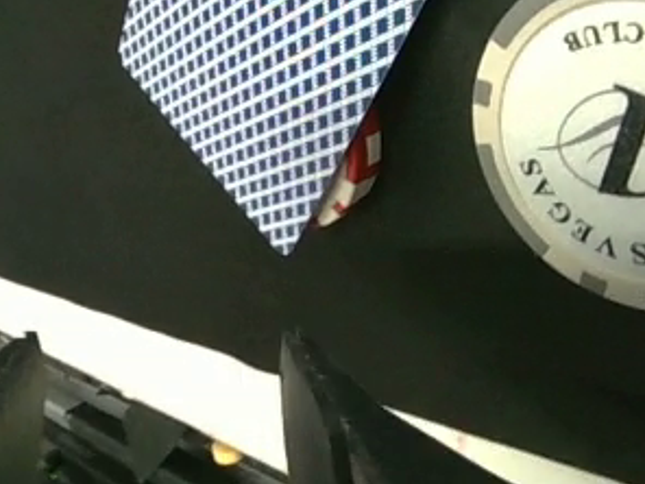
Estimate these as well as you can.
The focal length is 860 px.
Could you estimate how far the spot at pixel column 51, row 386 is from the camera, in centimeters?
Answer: 38.5 cm
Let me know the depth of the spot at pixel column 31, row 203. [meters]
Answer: 0.287 m
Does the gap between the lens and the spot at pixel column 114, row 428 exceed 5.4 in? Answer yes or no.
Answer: yes
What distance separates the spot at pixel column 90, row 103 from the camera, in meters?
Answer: 0.225 m
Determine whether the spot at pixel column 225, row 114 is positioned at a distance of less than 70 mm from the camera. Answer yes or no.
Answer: no
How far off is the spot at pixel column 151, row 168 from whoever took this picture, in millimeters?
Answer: 216 mm
